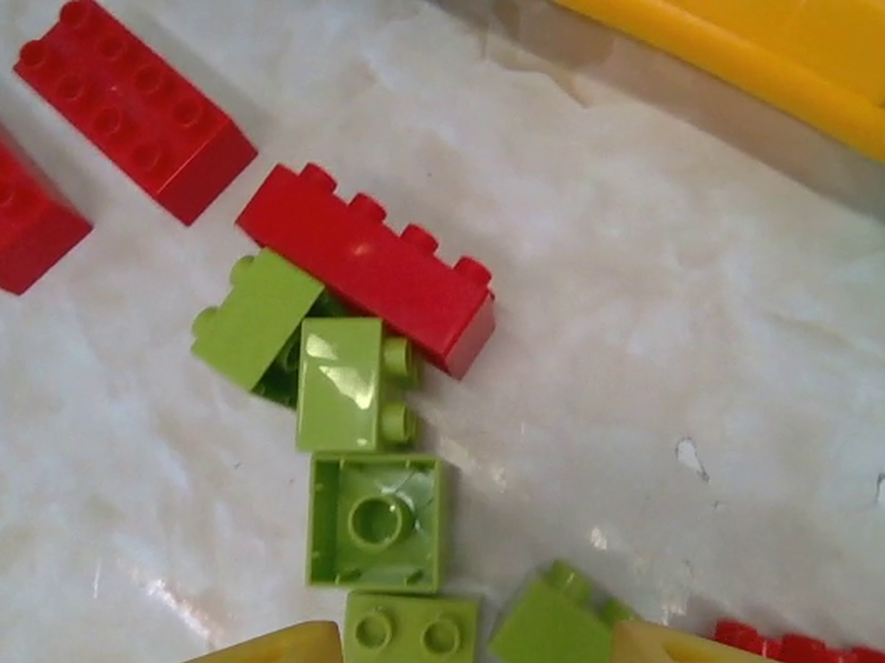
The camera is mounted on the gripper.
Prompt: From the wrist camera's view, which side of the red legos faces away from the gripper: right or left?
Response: Left

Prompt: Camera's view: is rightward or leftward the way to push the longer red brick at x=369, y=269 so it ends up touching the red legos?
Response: Leftward

